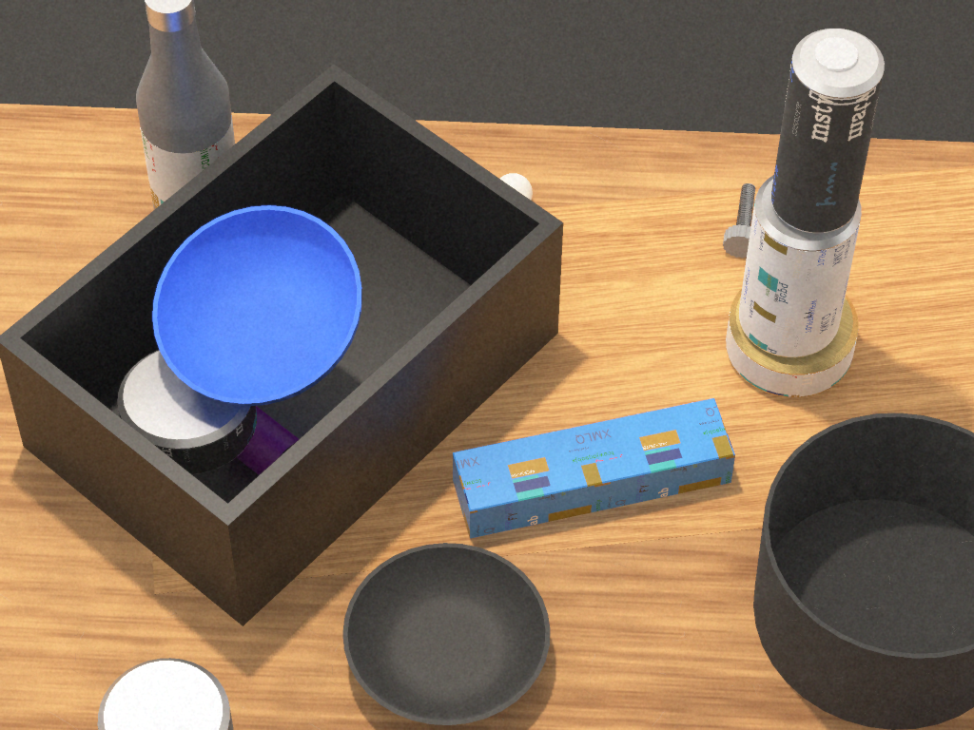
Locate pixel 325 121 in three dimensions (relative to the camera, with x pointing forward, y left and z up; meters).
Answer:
(1.707, 0.107, 0.163)

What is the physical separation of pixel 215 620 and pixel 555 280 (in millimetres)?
310

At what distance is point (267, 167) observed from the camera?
1682 millimetres

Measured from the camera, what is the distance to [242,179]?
1665 millimetres

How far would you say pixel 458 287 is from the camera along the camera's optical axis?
173.5 centimetres

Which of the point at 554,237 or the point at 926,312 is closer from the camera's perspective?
the point at 554,237

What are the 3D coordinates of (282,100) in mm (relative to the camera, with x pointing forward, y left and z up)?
(2753, 220, 285)

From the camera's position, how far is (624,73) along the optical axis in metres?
2.777

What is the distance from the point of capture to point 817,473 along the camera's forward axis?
1593 mm

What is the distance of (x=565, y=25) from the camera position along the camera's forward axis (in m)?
2.818

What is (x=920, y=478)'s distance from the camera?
1.613 metres

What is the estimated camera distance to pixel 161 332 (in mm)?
1591

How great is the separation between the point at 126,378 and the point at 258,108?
1172 millimetres

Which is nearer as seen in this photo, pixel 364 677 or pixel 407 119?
pixel 364 677

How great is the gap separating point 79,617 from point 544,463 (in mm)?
306

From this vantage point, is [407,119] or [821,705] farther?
[407,119]

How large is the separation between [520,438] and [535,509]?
47 millimetres
